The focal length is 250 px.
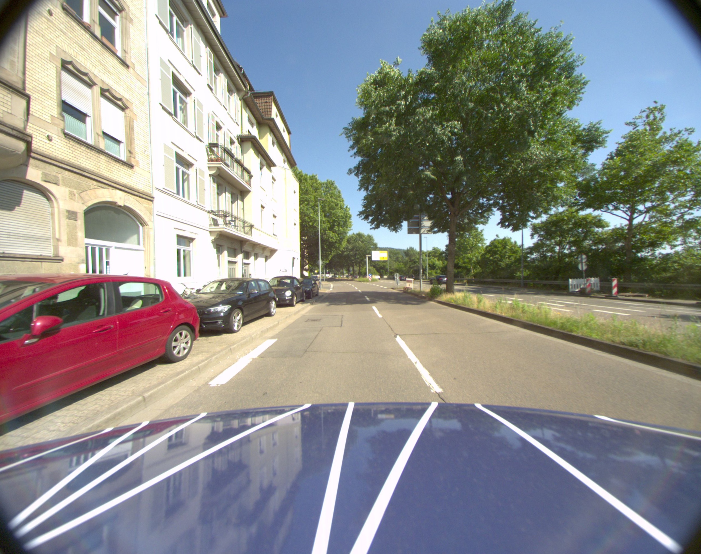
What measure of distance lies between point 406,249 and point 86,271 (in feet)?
224

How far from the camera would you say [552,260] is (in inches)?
1015

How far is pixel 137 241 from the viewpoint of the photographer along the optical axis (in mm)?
9224

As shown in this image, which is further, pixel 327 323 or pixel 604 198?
pixel 604 198

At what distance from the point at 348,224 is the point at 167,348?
4553cm

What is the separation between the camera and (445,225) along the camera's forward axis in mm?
18872

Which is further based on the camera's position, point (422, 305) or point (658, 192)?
point (658, 192)

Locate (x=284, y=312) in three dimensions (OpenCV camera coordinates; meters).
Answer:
(-3.02, 1.46, 11.09)

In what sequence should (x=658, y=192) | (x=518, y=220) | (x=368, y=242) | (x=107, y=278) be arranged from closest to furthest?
1. (x=107, y=278)
2. (x=518, y=220)
3. (x=658, y=192)
4. (x=368, y=242)

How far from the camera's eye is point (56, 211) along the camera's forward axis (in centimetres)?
649

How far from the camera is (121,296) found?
11.2ft

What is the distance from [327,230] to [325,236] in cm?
177

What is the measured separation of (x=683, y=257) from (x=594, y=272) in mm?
4624

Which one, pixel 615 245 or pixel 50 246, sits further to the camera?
pixel 615 245

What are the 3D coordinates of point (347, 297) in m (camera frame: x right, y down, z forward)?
(-0.31, 1.35, 18.48)

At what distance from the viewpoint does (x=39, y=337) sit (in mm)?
2351

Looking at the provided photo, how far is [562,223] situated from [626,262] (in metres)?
6.42

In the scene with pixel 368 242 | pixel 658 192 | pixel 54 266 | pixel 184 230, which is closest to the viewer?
pixel 54 266

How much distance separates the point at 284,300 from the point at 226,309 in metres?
5.18

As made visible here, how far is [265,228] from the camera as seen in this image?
19933mm

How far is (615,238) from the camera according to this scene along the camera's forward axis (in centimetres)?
2042

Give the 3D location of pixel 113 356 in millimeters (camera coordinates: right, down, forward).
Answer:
(-2987, 955, 3088)

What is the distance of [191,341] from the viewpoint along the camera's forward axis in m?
4.56
